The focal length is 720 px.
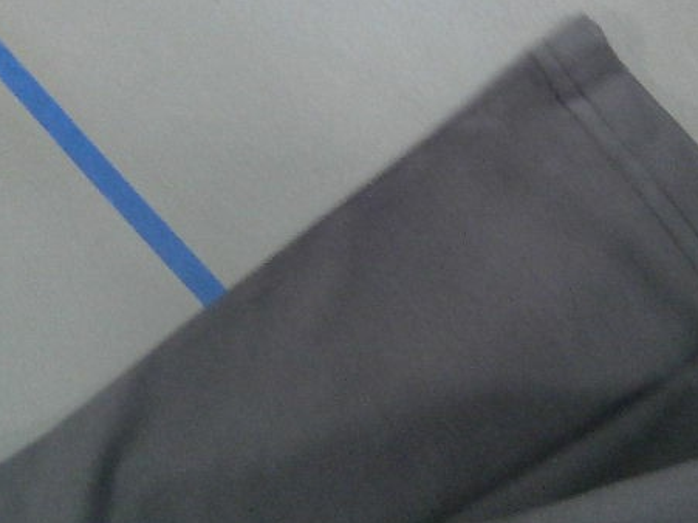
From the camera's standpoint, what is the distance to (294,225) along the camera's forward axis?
242 mm

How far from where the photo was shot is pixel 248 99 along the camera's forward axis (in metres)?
0.245

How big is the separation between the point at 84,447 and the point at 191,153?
0.108 meters

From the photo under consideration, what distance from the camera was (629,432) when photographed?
0.716 ft

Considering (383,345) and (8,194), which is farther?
(8,194)

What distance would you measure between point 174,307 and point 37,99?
0.307 ft

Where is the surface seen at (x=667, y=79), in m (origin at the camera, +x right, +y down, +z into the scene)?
(0.098, -0.056, 0.215)

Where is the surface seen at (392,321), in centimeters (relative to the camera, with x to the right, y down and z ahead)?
(1.4, 1.9, 23.3)

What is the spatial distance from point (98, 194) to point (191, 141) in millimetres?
40

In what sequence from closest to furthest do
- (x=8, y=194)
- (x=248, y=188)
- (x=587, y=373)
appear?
1. (x=587, y=373)
2. (x=248, y=188)
3. (x=8, y=194)

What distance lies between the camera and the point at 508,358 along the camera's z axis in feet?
0.735

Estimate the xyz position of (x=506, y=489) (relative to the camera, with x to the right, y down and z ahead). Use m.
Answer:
(0.049, 0.070, 0.224)

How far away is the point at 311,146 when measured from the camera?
0.240m

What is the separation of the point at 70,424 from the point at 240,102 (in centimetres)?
12.8

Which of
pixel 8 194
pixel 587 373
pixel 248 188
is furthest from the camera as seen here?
pixel 8 194

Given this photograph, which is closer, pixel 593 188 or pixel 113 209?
pixel 593 188

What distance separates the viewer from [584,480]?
22.0 cm

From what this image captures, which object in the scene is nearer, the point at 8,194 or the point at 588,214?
the point at 588,214

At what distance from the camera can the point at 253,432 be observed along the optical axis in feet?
0.789

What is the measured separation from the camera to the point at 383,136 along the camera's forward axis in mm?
235

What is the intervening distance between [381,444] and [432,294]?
0.165ft

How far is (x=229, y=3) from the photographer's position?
246 mm
